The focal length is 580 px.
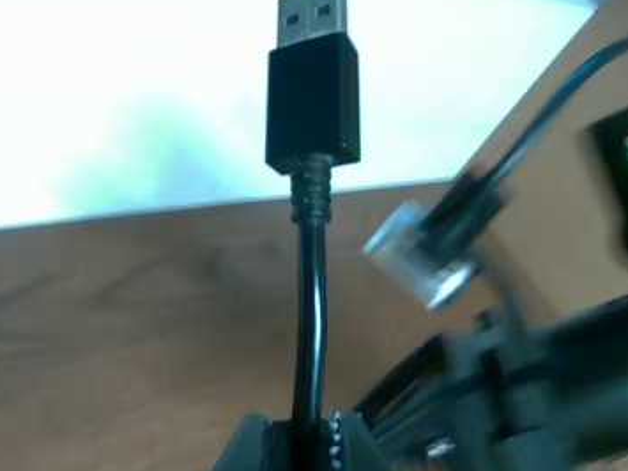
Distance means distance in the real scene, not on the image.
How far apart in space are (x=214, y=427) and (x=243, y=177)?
12.31 inches

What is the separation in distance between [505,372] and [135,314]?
0.45 metres

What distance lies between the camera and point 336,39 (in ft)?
0.39

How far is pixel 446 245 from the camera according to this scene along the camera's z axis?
0.22 meters

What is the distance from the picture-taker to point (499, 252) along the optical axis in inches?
38.66

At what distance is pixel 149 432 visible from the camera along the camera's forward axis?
50.8cm

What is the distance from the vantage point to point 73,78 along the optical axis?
47.8cm

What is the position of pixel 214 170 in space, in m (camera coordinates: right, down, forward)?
(-0.118, -0.076, 0.679)

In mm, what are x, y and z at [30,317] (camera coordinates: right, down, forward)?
(-262, 76, 523)

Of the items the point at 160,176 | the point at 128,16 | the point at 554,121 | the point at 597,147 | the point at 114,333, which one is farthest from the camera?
the point at 554,121

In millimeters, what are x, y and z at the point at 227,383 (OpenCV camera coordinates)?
(-88, 149, 576)

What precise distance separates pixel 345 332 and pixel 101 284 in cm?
28.7

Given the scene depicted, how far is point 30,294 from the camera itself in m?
0.54

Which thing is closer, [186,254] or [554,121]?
[186,254]

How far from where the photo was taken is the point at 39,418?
473 mm

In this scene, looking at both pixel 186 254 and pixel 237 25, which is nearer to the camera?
pixel 237 25

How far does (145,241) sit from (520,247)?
2.092 ft

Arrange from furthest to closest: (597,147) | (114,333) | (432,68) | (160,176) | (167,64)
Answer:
1. (432,68)
2. (160,176)
3. (114,333)
4. (167,64)
5. (597,147)

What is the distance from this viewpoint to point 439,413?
0.20m

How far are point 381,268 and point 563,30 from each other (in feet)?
1.44

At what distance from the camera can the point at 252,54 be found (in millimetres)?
562

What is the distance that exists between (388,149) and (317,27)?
0.75 m

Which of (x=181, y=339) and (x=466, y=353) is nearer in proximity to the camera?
(x=466, y=353)
